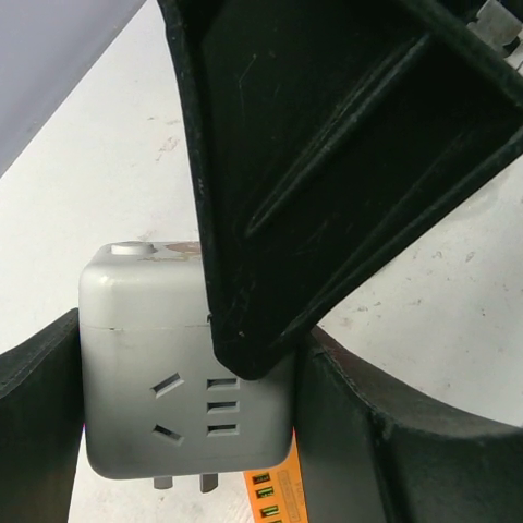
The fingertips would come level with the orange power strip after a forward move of 1.0cm.
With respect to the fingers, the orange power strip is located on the right.
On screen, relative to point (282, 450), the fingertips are higher.
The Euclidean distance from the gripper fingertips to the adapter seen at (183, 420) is 3.8cm.
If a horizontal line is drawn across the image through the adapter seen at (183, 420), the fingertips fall above it.
